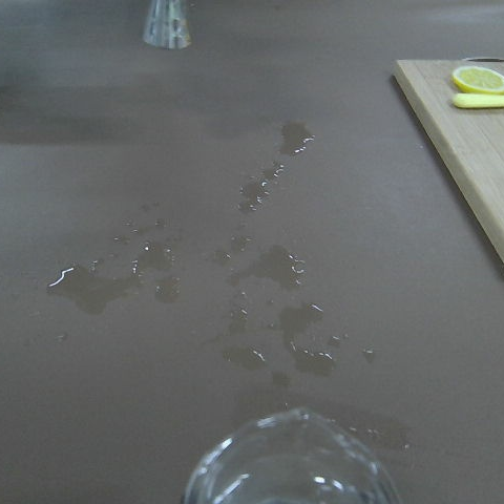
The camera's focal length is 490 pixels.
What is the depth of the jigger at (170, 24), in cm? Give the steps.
Actual size ≈ 5.5 cm
Endpoints: (145, 24), (186, 24)
Size in pixels = 186 − 145 = 41 px
Distance = focal length × actual size ÷ size in pixels = 490 × 5.5 ÷ 41 = 65.7 cm
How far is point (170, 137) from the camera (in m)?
0.471
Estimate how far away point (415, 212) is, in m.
0.401
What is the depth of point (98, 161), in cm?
44.0
